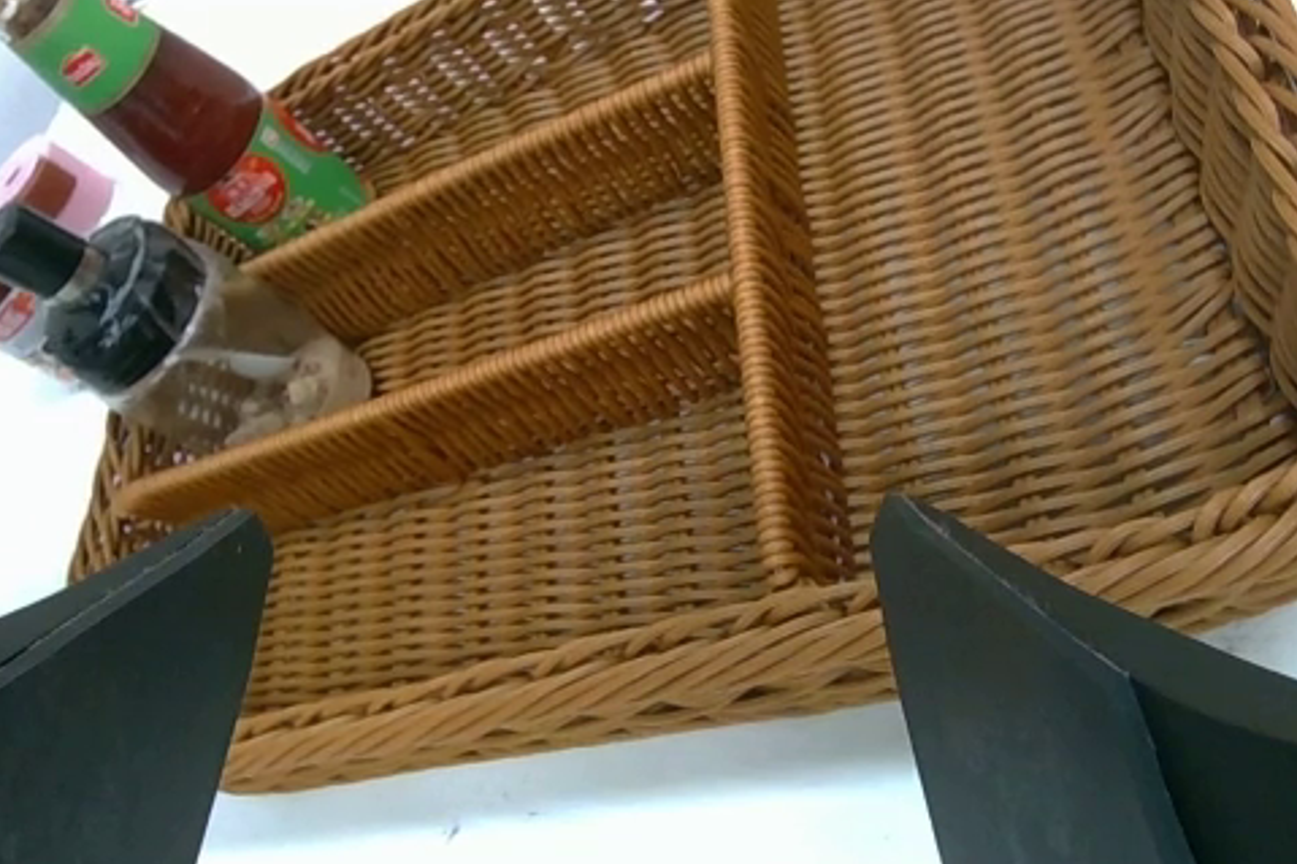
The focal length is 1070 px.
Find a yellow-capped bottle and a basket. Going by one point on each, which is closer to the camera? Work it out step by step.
Yellow-capped bottle: at (193, 123), depth ≈ 37.8 cm
Basket: at (897, 150), depth ≈ 32.8 cm
Depths: 32.8 < 37.8
Closer to the camera: basket
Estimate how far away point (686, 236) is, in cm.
36.2
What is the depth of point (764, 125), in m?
0.318
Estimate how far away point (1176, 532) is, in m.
0.190
